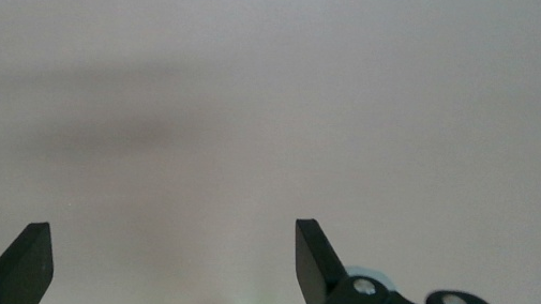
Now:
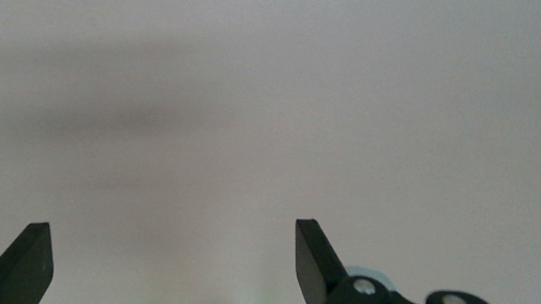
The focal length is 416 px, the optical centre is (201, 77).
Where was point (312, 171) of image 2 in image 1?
[302, 169]
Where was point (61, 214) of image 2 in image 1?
[60, 221]
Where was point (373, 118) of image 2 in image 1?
[359, 115]
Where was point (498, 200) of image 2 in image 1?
[486, 193]
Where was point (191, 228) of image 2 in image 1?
[186, 229]
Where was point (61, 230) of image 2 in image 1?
[60, 236]
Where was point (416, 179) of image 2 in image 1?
[404, 174]
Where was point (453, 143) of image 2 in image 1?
[439, 138]
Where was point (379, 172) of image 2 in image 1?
[368, 169]
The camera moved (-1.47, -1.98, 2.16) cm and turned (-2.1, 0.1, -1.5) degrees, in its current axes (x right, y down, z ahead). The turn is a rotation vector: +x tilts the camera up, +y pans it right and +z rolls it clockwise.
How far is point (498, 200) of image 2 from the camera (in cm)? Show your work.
Same point in image 1: (486, 193)
Lens distortion: small
Without the rotation = (486, 193) rotated by (2.1, -0.1, 1.5) degrees = (479, 184)
Disparity in x = 479 - 498 = -19 px
Pixels from centre = 479 - 201 = 278 px
Depth = (focal length * move right - pixels from centre * move ahead) / disparity = (416 * (-1.47) - 278 * 2.16) / (-19) = (-611.52 - 600.48) / (-19) = -1212 / (-19) = 63.8 cm
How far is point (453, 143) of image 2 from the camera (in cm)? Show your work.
Same point in image 1: (439, 138)
Lens distortion: small
Without the rotation = (439, 138) rotated by (2.1, -0.1, 1.5) degrees = (435, 129)
Disparity in x = 435 - 453 = -18 px
Pixels from centre = 435 - 201 = 234 px
Depth = (focal length * move right - pixels from centre * move ahead) / disparity = (416 * (-1.47) - 234 * 2.16) / (-18) = (-611.52 - 505.44) / (-18) = -1116.96 / (-18) = 62.1 cm
